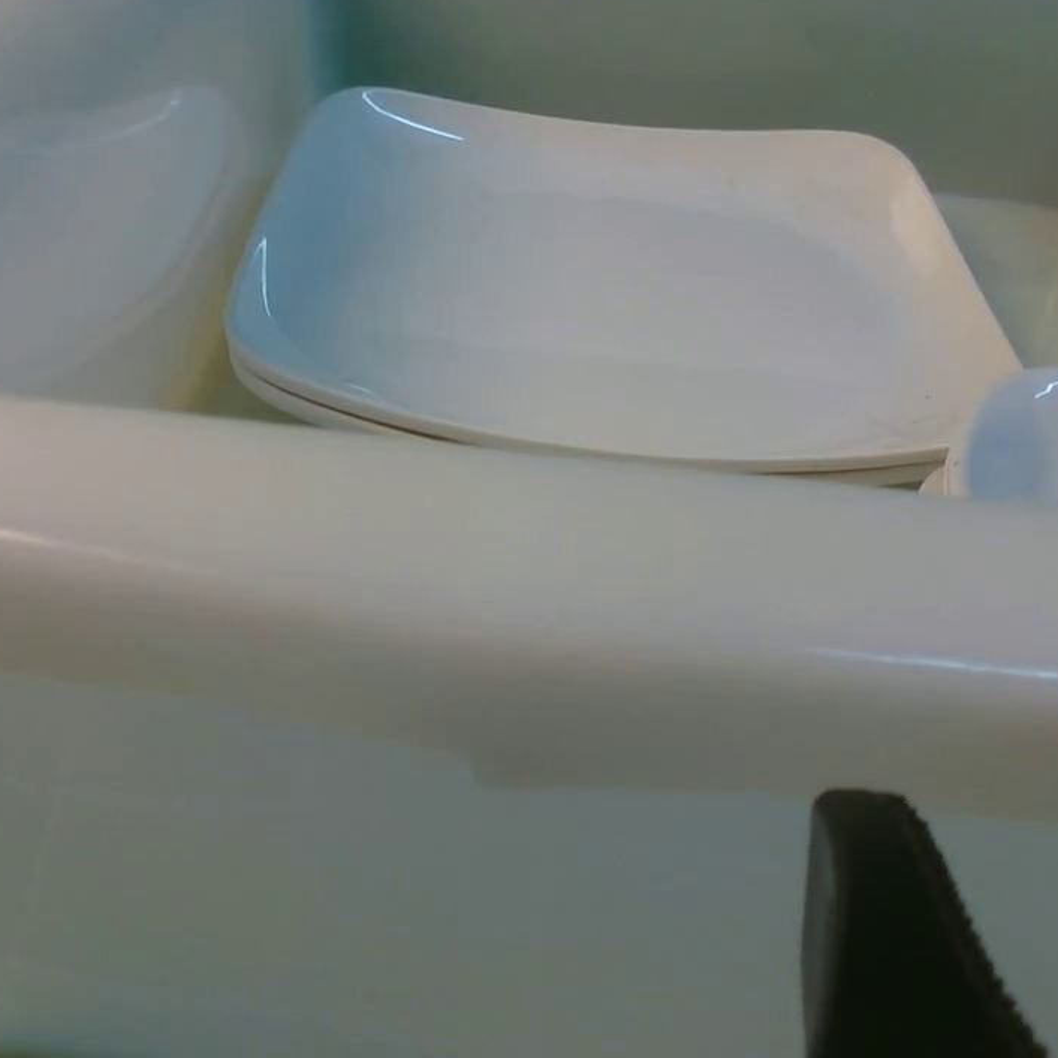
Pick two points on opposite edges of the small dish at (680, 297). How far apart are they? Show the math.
Physical size ≈ 24.0 cm
Edges: (248, 250), (993, 320)
Apparent size = √((993 − 248)² + (320 − 250)²) = 748 px
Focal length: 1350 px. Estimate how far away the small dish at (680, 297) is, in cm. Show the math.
Depth = focal length × physical size ÷ apparent size = 1350 × 24.0 ÷ 748 = 43.3 cm
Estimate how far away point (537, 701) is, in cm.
12.0
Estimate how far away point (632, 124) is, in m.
0.578
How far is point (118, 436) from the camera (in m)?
0.135
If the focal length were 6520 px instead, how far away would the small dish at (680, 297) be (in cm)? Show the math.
Depth = focal length × physical size ÷ apparent size = 6520 × 24.0 ÷ 748 = 209.2 cm
